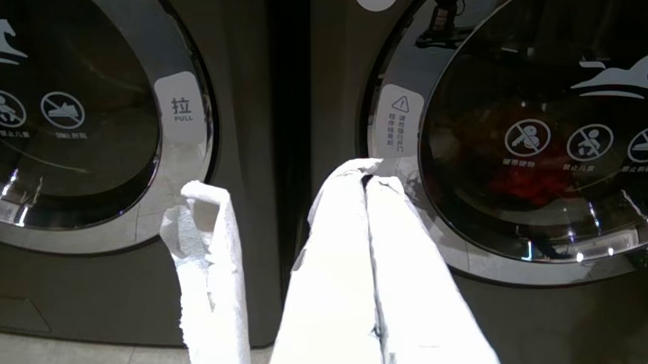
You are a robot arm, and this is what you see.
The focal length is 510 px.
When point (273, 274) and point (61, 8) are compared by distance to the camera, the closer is point (61, 8).
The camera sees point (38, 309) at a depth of 97 centimeters.
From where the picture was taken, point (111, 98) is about 66 centimeters away.
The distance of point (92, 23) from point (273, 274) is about 49 centimeters.
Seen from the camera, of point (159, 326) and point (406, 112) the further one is point (159, 326).
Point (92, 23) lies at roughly 59 centimeters from the camera.
